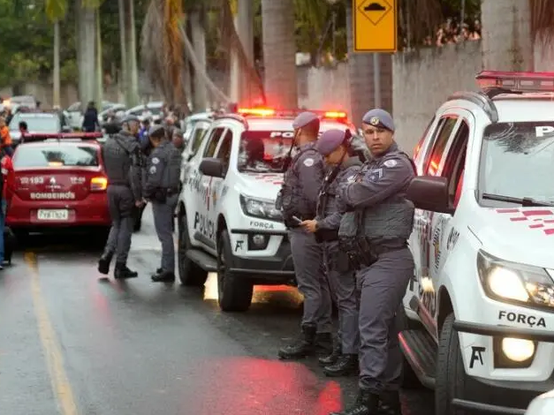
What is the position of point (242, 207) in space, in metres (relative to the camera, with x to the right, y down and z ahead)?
(-0.33, 0.00, 13.15)

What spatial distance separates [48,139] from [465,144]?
1319 centimetres

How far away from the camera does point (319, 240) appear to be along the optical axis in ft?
33.0

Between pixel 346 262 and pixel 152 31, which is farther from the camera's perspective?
pixel 152 31

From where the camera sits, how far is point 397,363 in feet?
28.1

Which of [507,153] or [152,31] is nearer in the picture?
[507,153]

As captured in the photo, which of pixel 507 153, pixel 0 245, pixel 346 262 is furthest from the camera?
pixel 0 245

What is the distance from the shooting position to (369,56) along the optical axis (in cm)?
2045

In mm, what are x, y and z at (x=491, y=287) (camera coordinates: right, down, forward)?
(1105, 411, 7005)

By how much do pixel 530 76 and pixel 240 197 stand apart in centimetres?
483

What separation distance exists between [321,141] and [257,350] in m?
2.19

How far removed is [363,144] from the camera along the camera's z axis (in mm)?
10799

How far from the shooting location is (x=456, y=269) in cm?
744

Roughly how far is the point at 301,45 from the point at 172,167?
95.8 feet

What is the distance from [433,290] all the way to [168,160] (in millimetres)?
7876

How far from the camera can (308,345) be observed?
35.9ft

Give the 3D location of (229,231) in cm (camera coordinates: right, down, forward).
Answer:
(-46, 24, 1319)

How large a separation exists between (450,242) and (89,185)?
1192cm

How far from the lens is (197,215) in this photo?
49.8 ft

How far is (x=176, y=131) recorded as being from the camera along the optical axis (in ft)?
75.3

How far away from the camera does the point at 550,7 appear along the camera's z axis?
13746 mm

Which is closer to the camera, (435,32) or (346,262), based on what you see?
(346,262)

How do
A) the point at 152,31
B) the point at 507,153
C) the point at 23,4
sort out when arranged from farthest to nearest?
the point at 23,4, the point at 152,31, the point at 507,153
